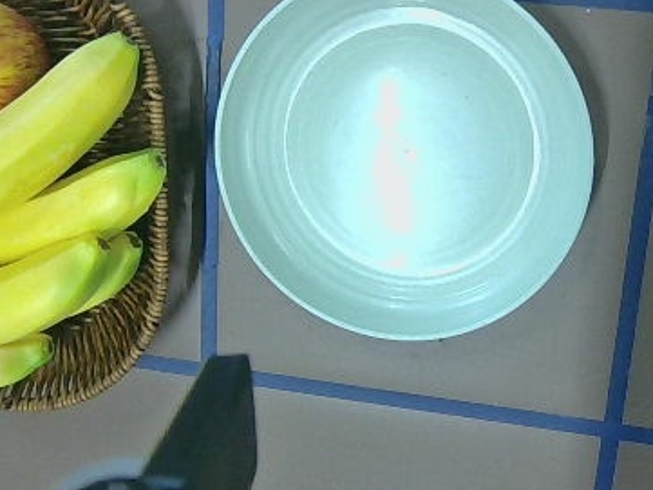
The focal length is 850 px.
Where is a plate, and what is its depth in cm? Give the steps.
Pixel: (404, 158)
Edges: (216, 150), (592, 150)
Apparent size = 592 - 216 = 376 px
True size ≈ 19.4 cm
Depth = focal length * true size / apparent size = 850 * 19.4 / 376 = 43.9 cm
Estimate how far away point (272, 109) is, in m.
0.447
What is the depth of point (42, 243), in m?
0.426
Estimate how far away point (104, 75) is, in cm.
40.3
